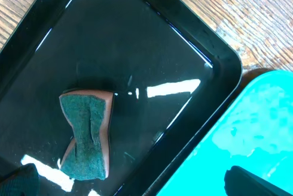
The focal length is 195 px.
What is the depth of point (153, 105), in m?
0.224
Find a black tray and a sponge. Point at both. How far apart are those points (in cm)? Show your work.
Black tray: pixel (192, 38), depth ≈ 21.0 cm
Sponge: pixel (85, 135), depth ≈ 19.4 cm
Offset in the image plane ≈ 15.1 cm
Depth offset = 21.0 - 19.4 = 1.6 cm
Total distance = √(offset in the image plane² + depth offset²) = √(15.1² + 1.6²) = 15.2 cm
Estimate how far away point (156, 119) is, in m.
0.227
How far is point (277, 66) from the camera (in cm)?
23.0
